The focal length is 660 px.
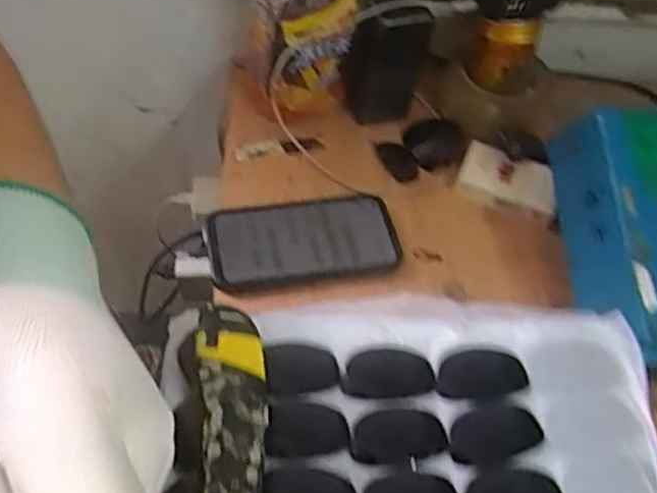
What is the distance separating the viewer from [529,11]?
618mm

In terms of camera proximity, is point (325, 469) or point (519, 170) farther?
point (519, 170)

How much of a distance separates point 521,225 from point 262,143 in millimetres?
256

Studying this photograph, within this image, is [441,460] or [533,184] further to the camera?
[533,184]

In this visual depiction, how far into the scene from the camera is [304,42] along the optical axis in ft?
1.897

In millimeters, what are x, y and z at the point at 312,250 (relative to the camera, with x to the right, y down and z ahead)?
(-15, 2, 578)

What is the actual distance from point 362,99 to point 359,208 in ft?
0.389

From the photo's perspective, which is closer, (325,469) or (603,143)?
(325,469)

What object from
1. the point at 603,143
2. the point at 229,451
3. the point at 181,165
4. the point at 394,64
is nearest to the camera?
the point at 229,451

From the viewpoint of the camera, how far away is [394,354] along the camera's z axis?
1.370ft

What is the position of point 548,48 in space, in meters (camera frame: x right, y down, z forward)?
(0.245, -0.225, 0.762)

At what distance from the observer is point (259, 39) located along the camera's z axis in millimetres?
591

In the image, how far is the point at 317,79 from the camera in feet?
2.056

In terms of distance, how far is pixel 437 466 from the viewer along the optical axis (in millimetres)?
381

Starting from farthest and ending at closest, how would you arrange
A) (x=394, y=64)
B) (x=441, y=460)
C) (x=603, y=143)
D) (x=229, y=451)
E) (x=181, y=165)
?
1. (x=181, y=165)
2. (x=394, y=64)
3. (x=603, y=143)
4. (x=441, y=460)
5. (x=229, y=451)

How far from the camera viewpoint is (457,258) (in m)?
0.601

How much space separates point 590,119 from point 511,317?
0.596 ft

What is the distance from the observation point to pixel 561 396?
0.418m

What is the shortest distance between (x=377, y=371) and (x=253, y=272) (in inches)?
6.86

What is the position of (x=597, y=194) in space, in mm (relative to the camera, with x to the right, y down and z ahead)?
(203, -41, 527)

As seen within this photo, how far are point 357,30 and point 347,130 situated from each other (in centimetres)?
12.0

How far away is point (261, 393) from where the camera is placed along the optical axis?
1.215ft

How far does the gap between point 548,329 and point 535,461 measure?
0.088m
